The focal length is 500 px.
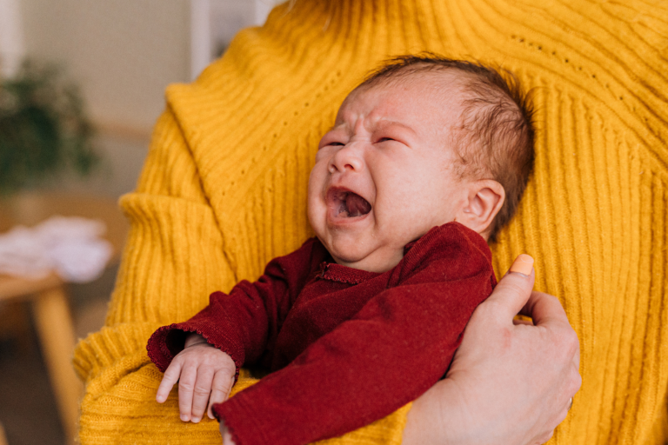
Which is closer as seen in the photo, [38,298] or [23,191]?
[38,298]

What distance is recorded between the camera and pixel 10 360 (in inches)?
115

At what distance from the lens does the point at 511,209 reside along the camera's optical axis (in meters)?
0.94

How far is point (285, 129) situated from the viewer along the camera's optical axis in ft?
3.63

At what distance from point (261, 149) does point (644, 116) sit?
0.73 metres

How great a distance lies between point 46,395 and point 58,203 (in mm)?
1122

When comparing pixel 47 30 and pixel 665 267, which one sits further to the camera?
pixel 47 30

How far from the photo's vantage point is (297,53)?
3.84 ft

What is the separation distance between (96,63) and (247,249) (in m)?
3.16

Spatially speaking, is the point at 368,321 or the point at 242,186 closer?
the point at 368,321

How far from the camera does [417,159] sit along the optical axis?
0.85 meters

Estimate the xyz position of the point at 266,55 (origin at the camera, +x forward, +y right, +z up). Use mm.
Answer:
(1181, -159, 394)

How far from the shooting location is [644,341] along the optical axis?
875 mm

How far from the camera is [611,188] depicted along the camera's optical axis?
88cm

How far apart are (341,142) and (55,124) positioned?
306 centimetres

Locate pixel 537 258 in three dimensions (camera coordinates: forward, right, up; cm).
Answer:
(90, 37, -6)

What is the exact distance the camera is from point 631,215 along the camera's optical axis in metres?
0.87

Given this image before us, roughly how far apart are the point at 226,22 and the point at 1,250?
1651 mm

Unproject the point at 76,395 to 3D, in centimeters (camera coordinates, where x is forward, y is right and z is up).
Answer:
(234, -120, -81)

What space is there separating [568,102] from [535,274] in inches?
12.8

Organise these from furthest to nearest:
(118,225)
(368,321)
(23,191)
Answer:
(23,191) → (118,225) → (368,321)

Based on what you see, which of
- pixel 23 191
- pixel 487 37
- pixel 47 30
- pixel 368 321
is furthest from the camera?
pixel 47 30

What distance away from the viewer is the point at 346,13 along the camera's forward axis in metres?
1.13
